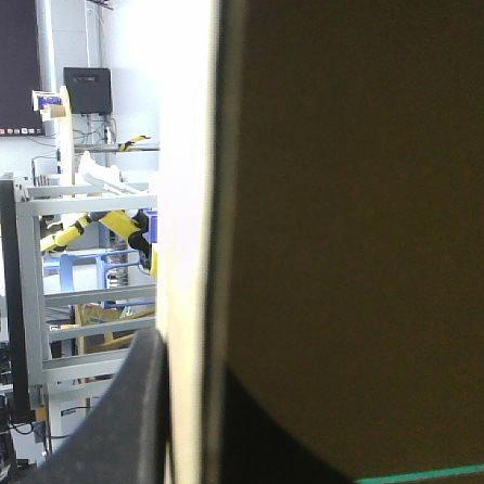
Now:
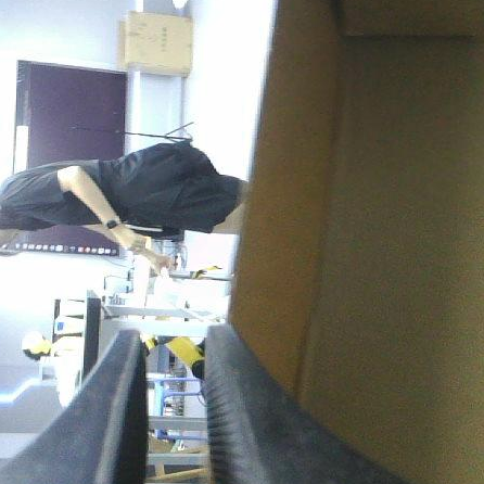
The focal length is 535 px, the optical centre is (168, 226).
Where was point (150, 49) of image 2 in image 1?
out of view
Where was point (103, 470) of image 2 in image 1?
on the gripper
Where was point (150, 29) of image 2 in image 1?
out of view
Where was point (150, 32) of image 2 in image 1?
out of view
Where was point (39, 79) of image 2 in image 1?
out of view
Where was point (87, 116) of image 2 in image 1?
out of view
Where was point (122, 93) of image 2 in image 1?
out of view
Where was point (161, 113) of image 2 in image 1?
out of view
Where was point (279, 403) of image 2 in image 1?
on the gripper
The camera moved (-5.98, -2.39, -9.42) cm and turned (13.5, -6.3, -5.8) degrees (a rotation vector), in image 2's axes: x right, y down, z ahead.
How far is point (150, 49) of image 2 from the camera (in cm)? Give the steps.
In image 1: out of view, so can't triangulate
Depth ≈ 460.3 cm
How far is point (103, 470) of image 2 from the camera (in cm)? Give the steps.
In image 1: it moves with the camera, so can't triangulate
Depth ≈ 6.7 cm
